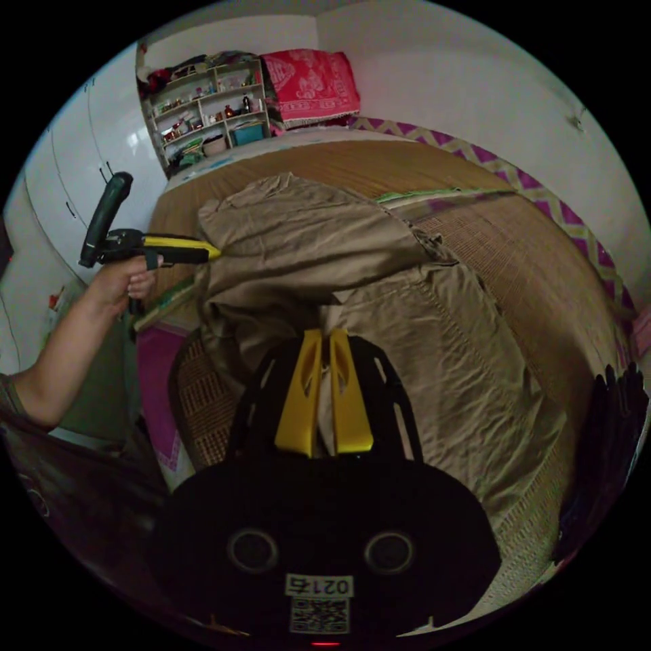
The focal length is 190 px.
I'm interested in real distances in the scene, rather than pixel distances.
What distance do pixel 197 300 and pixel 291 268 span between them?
0.147 metres

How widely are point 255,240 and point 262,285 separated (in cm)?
9.7

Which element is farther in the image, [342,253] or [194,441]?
[342,253]

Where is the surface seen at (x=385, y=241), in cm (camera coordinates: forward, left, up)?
(25.1, -8.4, 13.0)

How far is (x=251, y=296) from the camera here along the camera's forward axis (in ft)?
0.710

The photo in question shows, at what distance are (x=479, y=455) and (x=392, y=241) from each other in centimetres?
30.0

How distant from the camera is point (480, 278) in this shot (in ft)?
0.761

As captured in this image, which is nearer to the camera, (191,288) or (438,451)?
(438,451)

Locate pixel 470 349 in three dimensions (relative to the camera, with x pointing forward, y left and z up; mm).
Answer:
(194, -175, -23)

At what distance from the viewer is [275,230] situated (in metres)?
0.263

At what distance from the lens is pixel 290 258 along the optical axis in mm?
236

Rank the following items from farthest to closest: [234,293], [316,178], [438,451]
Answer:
1. [316,178]
2. [234,293]
3. [438,451]

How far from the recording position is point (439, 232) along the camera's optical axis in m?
0.311

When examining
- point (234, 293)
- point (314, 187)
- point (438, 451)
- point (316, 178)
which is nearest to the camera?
point (438, 451)

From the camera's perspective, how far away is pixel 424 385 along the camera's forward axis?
18.3cm

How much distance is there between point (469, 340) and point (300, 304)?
21.3 centimetres

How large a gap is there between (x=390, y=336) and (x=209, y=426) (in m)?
0.231

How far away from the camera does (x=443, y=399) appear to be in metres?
0.177

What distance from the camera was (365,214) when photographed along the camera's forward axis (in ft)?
0.863

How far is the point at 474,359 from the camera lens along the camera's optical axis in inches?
7.47

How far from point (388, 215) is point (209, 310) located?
0.294m

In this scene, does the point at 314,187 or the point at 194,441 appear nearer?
the point at 194,441

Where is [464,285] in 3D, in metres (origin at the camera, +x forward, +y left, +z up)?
(0.219, -0.188, 0.063)
